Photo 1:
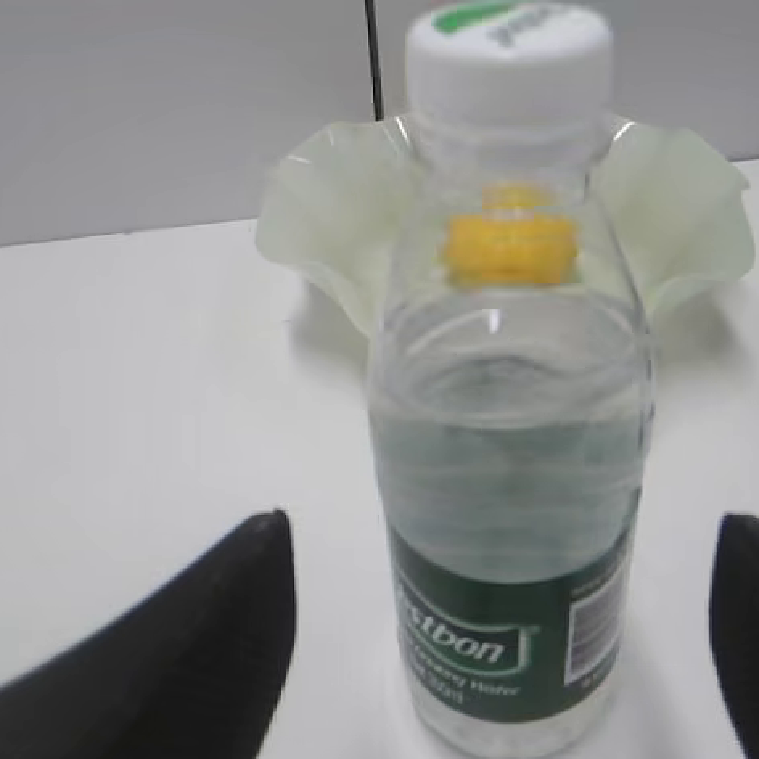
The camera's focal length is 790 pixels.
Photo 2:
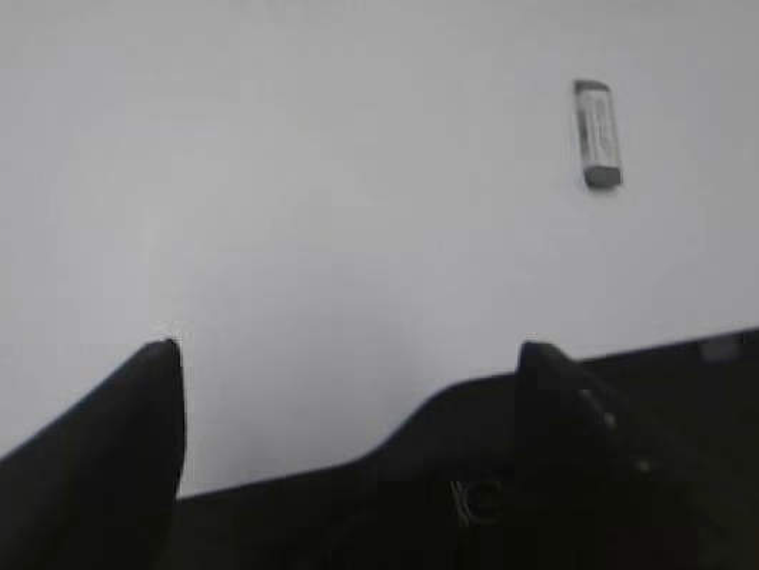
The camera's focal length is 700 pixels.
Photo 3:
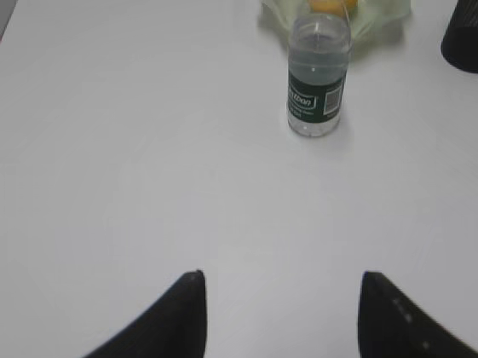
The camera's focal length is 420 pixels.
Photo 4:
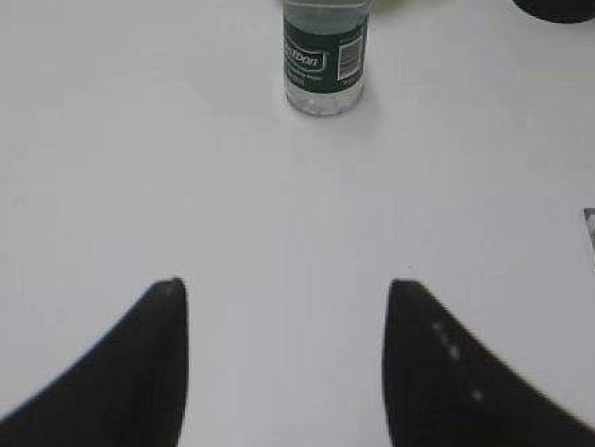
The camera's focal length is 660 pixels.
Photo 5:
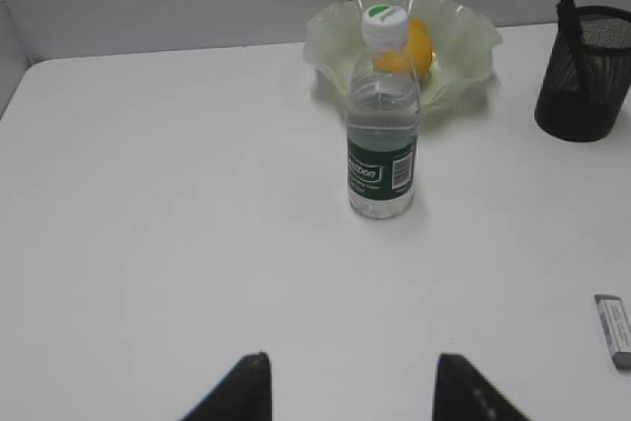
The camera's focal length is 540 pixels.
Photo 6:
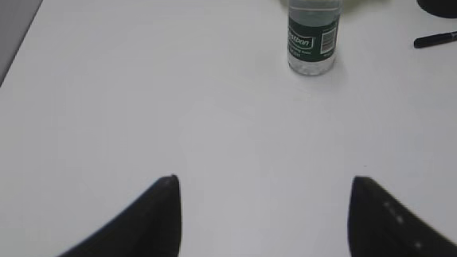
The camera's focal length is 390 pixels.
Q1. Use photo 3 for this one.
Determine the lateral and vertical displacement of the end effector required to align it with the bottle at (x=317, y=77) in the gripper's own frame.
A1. right 37 millimetres, up 34 millimetres

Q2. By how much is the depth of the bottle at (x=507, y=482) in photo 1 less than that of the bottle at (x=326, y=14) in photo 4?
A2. 273 millimetres

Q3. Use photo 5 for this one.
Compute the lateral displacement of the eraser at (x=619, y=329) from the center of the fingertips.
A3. right 196 millimetres

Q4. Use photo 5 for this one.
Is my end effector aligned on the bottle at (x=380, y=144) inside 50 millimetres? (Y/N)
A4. Y

